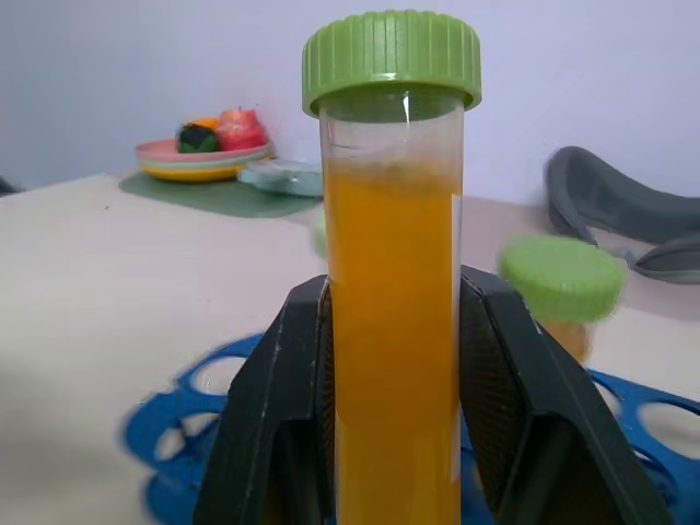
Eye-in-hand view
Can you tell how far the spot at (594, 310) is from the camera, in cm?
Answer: 12.1 cm
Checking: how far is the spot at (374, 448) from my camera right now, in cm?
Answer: 8.0 cm
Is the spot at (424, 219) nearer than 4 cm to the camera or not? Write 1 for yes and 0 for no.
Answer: 0
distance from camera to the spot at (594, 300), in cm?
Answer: 11.9 cm
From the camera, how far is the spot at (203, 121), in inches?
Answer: 27.4 in
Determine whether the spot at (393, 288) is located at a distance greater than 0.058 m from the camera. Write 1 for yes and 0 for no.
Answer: 1
